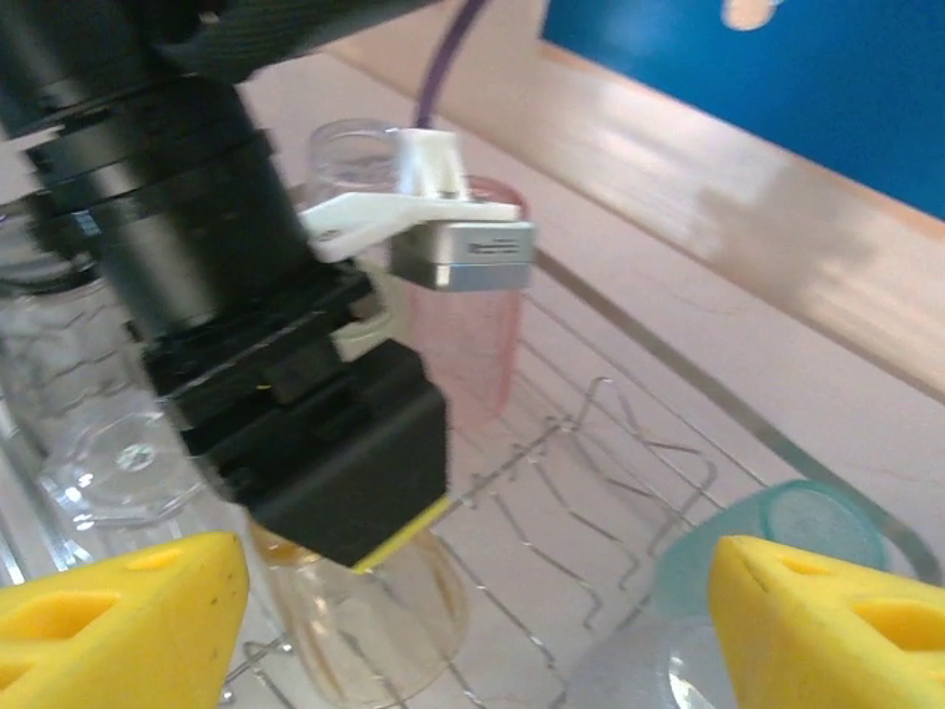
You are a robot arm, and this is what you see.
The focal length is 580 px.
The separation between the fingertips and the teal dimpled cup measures 8 inches.
